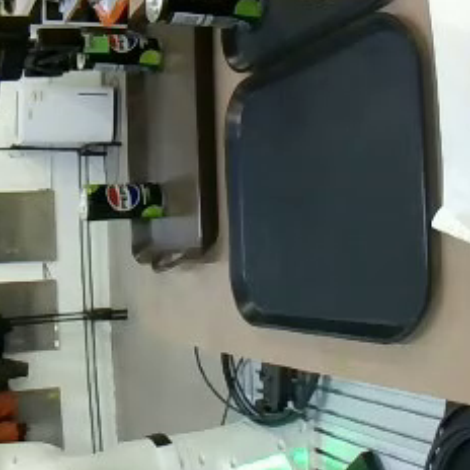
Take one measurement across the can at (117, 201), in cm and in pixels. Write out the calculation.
True span ≈ 11.7 cm
Edges: (81, 203), (162, 199)
Apparent span = √((162 − 81)² + (203 − 199)²) = 81 px
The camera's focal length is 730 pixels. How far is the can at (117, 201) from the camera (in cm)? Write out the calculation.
Distance = focal length × true span / apparent span = 730 × 11.7 / 81 = 105.4 cm
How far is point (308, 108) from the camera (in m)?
0.679
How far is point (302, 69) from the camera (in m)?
0.684
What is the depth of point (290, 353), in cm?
74.2
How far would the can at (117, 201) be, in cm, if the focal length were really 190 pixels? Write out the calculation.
Distance = focal length × true span / apparent span = 190 × 11.7 / 81 = 27.4 cm
